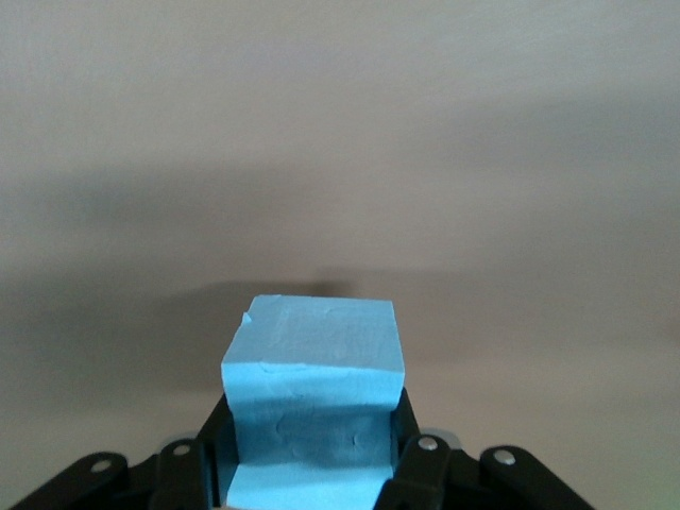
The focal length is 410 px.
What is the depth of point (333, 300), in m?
0.178
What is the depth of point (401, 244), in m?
0.228
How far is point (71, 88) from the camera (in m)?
0.196
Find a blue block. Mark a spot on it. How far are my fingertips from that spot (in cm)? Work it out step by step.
Where the fingertips would meet: pixel (315, 406), depth ≈ 16.4 cm
Blue block: pixel (312, 366), depth ≈ 13.0 cm
Ahead = object depth - fingertip depth = 13.0 - 16.4 = -3.4 cm
Right of the fingertips ≈ 0.1 cm
Down from the fingertips ≈ -2.5 cm
Distance = √(ahead² + right² + down²) = √((-3.4)² + 0.1² + (-2.5)²) = 4.2 cm
